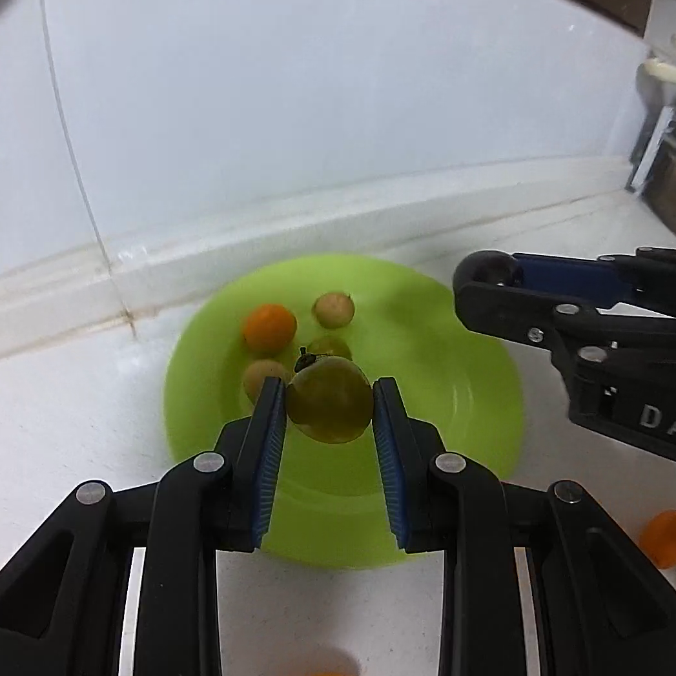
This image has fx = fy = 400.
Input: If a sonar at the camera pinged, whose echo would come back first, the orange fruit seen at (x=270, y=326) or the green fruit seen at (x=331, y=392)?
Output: the green fruit
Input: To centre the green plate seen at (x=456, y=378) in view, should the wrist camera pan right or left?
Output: right
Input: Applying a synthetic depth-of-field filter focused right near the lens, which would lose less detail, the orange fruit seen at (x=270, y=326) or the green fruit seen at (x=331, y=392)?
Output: the green fruit
